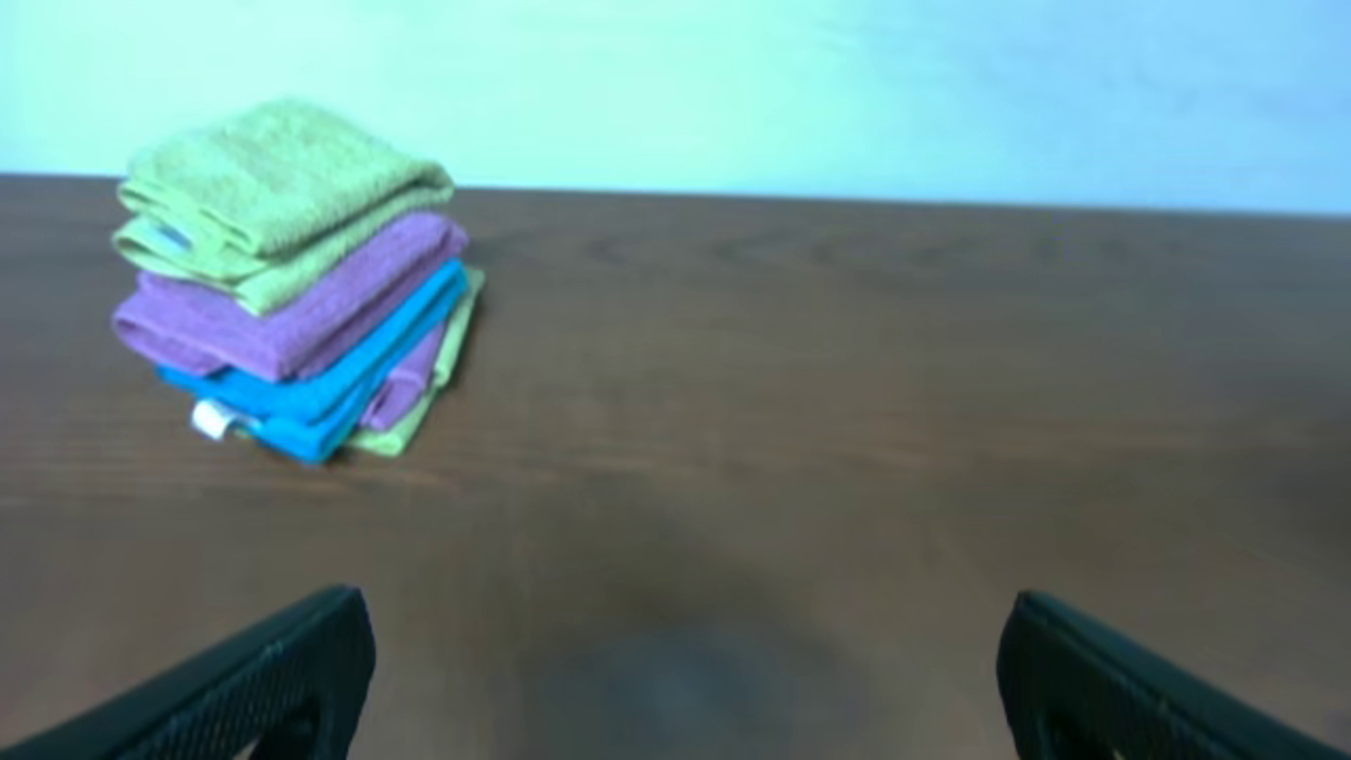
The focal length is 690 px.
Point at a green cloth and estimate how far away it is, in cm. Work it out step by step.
Location: (264, 191)
Endpoints: (147, 270), (364, 131)
Apparent size = √((364 − 147)² + (270 − 131)²) = 258 px
True size ≈ 14.3 cm
Distance = focal length × true size / apparent size = 690 × 14.3 / 258 = 38.2 cm
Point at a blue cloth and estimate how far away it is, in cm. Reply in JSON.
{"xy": [302, 410], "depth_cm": 35.5}
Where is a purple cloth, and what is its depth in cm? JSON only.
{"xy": [180, 324], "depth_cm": 34.5}
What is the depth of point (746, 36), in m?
0.613
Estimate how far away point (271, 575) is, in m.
0.347
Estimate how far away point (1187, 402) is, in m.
0.537
